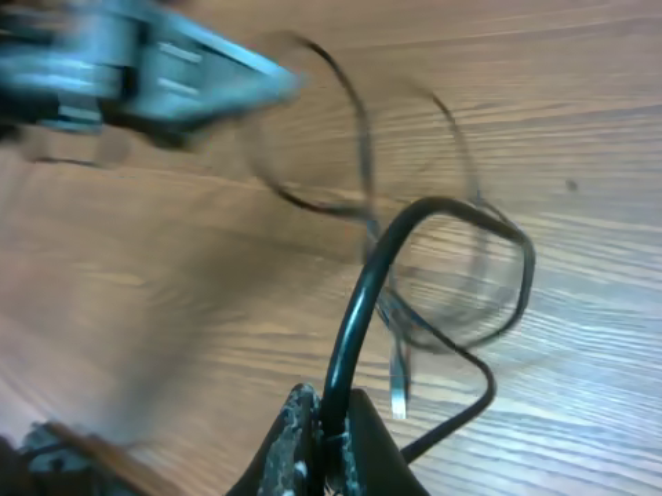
Query: whats closer to the camera point (282,39) or point (137,418)
Result: point (137,418)
Query: Which is closer to where the photo was taken from, point (250,159) or point (422,416)?
Result: point (422,416)
Query: How far is it from point (422,416) over to point (167,98)?
Result: 30.4 centimeters
Query: What depth does the camera see point (167,98) at?
Result: 25.7 centimeters
Query: Which one's further back, point (539,270) or point (37,303)?
Result: point (37,303)
Query: Q: distance between point (539,270) and point (282,39)?
Result: 51.4 centimeters
